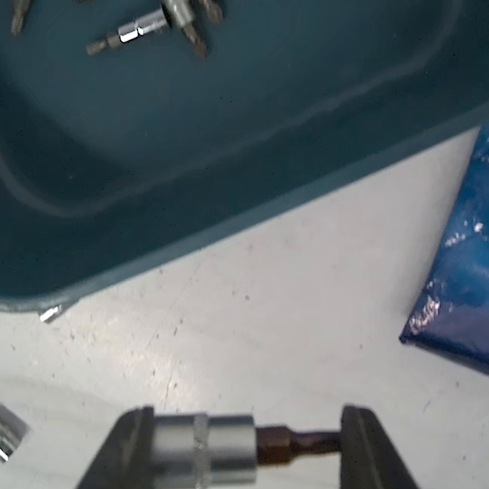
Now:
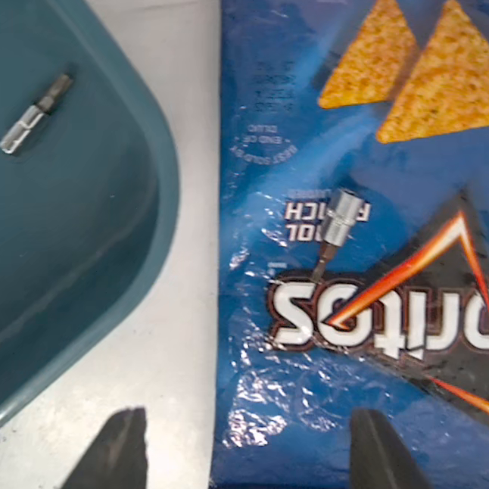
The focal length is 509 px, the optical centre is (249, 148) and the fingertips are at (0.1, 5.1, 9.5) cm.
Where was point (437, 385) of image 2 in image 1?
out of view
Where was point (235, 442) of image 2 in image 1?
[446, 299]
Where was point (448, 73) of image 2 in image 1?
out of view
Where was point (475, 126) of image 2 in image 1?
out of view
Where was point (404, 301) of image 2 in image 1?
out of view
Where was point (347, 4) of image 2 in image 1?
out of view
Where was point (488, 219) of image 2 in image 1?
out of view
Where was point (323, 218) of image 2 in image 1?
out of view
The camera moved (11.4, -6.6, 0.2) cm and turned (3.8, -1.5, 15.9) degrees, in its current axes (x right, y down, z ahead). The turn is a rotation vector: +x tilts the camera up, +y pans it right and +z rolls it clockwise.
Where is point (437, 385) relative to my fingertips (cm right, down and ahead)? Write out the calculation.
Match in image 1: out of view, so can't triangulate
Estimated depth ~ 20.5 cm
Right of the camera ~ 7.6 cm
Down from the camera ~ 8.9 cm
Offset = (right, down, depth) - fingertips = (7.6, 8.9, 20.5) - (0.1, 5.1, 9.5) = (7.5, 3.8, 11.0) cm
Would the fingertips close on that exact spot? no
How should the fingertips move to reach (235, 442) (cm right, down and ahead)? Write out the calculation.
Match in image 1: (446, 299)
Lens distortion: small
Corrected for the turn = (446, 299) rotated by (-3.8, 1.5, -15.9) degrees = (505, 274)
Disparity in x = 505 - 235 = 270 px
Pixels from centre = 505 - 249 = 256 px
Depth = (focal length * move right - pixels from centre * move ahead) / disparity = (509 * 11.4 - 256 * 0.2) / 270 = (5802.6 - 51.2) / 270 = 5751.4 / 270 = 21.3 cm
Right of the camera ~ -0.6 cm
Down from the camera ~ 11.5 cm
Offset = (right, down, depth) - fingertips = (-0.6, 11.5, 21.3) - (0.1, 5.1, 9.5) = (-0.7, 6.4, 11.8) cm
Would the fingertips close on that exact spot? no
